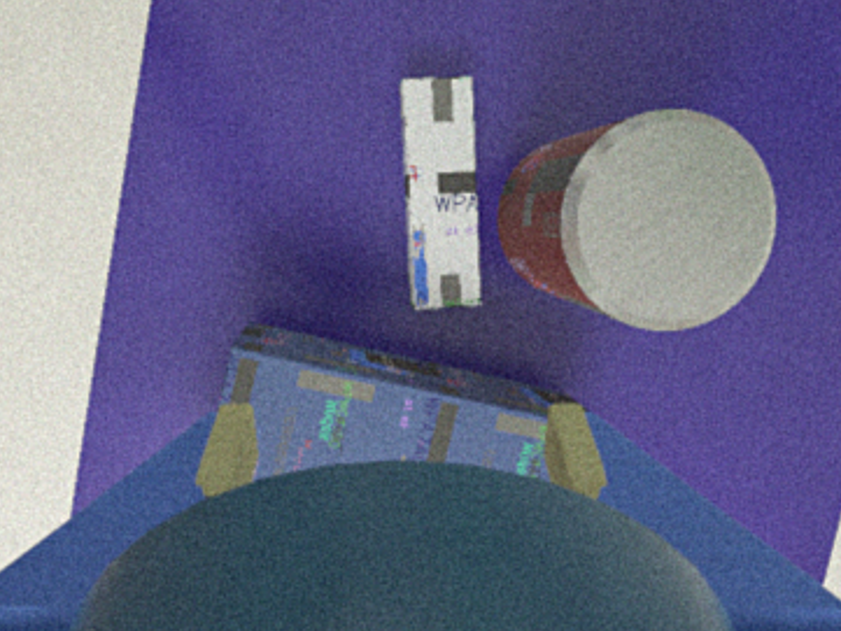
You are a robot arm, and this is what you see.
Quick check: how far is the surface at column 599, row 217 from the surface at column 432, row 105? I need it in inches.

4.4

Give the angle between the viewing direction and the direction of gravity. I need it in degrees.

10

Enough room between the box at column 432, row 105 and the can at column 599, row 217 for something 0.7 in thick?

No

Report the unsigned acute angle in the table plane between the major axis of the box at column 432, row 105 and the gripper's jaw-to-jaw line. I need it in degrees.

87

